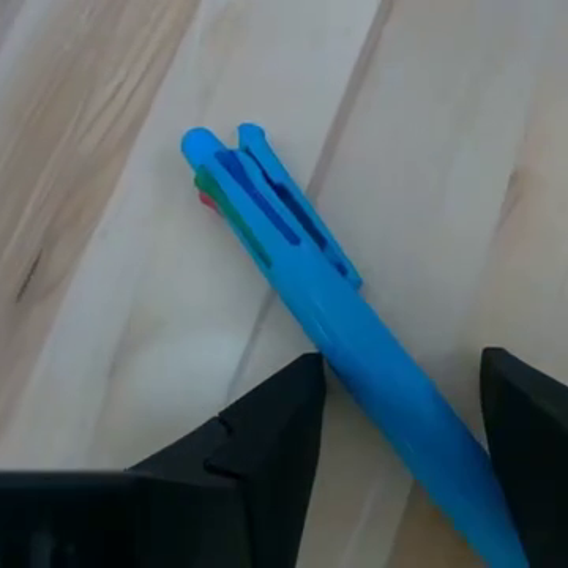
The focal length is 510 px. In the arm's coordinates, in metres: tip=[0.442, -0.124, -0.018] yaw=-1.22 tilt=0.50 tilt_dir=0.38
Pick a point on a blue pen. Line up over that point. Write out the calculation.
Blue pen: at (324, 300)
Spot straight below the gripper: (404, 378)
Offset right in the image ~ -0.015 m
Offset up in the image ~ 0.014 m
Image right, in the arm's axes = (cos(yaw), sin(yaw)) = (cos(-1.22), sin(-1.22)) = (0.344, -0.939)
Image up, in the arm's axes = (-sin(yaw), cos(yaw)) = (0.939, 0.344)
Move = offset right * image right + offset up * image up = -0.015 * (0.344, -0.939) + 0.014 * (0.939, 0.344) = (0.008, 0.019) m
Target = tip + move = (0.442, -0.124) + (0.008, 0.019) = (0.450, -0.105) m
Distance to move = sqrt(0.008**2 + 0.019**2) = 0.021 m
Lined up before moving (within 0.02 m)? 0.021 >= 0.02, so no
